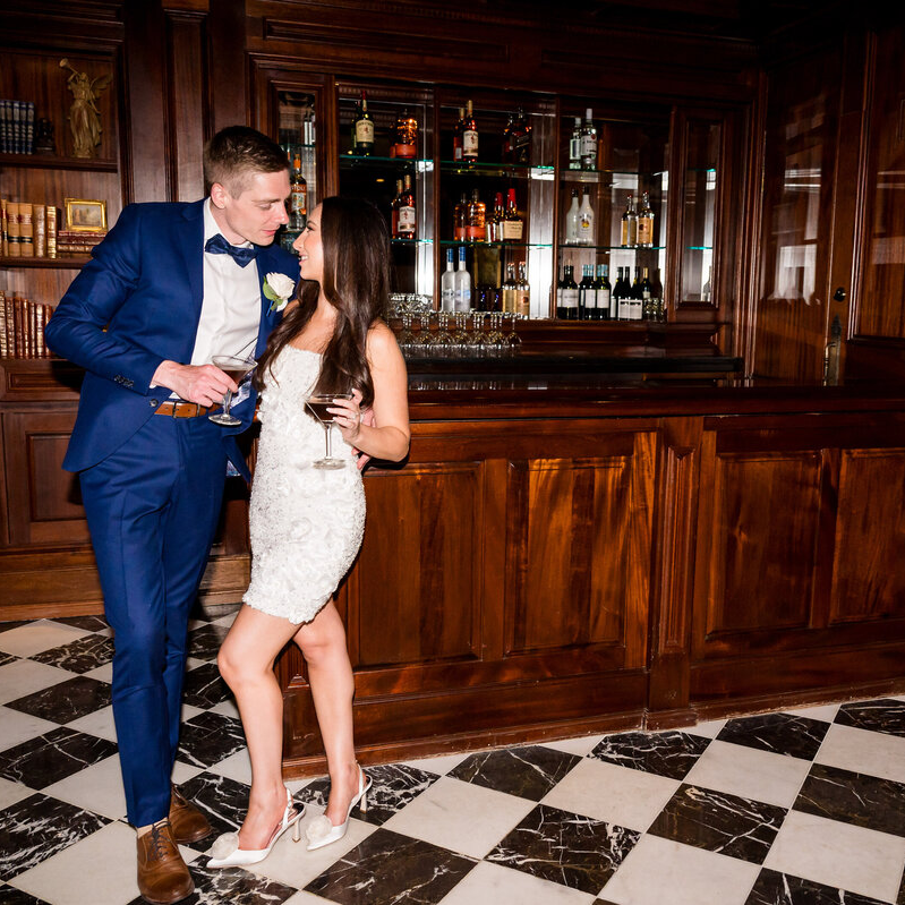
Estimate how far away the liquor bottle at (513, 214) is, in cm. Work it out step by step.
Edge pixels: (513, 188), (512, 241)
Real span: about 31.1 cm
Apparent span = sqrt((513 - 512)^2 + (241 - 188)^2) = 53 px
Focal length: about 910 px
Distance from the camera = focal length * real span / apparent span = 910 * 31.1 / 53 = 534.0 cm
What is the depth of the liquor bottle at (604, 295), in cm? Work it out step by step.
Edge pixels: (603, 263), (603, 320)
Real span: about 35.0 cm
Apparent span = 320 - 263 = 57 px
Distance from the camera = focal length * real span / apparent span = 910 * 35.0 / 57 = 558.8 cm
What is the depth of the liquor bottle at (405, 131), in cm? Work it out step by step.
Edge pixels: (406, 110), (403, 158)
Real span: about 26.6 cm
Apparent span = sqrt((406 - 403)^2 + (158 - 110)^2) = 48 px
Distance from the camera = focal length * real span / apparent span = 910 * 26.6 / 48 = 504.3 cm
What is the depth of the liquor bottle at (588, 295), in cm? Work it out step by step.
Edge pixels: (588, 264), (588, 320)
Real span: about 34.6 cm
Apparent span = 320 - 264 = 56 px
Distance from the camera = focal length * real span / apparent span = 910 * 34.6 / 56 = 562.2 cm
